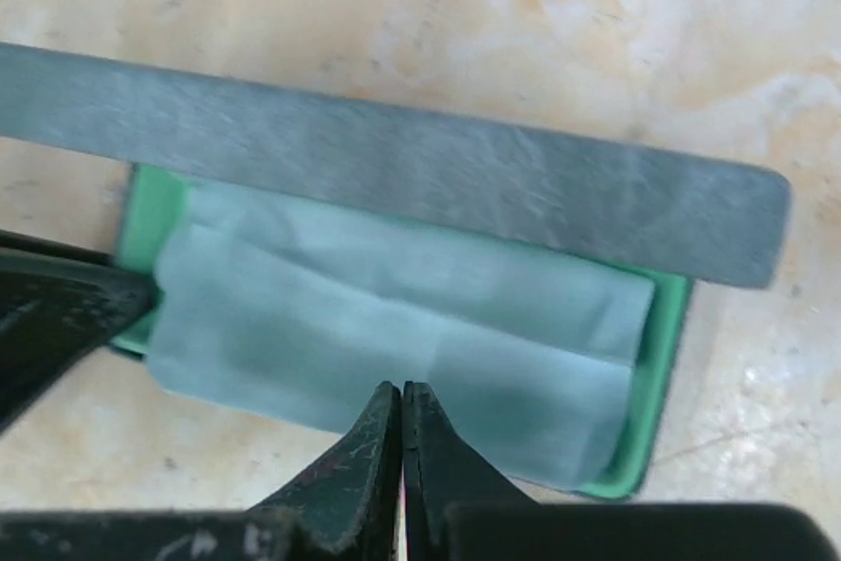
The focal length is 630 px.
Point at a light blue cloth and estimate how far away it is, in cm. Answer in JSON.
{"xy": [303, 303], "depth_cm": 18.4}
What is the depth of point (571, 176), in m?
0.097
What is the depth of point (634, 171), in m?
0.096
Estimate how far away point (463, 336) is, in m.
0.173
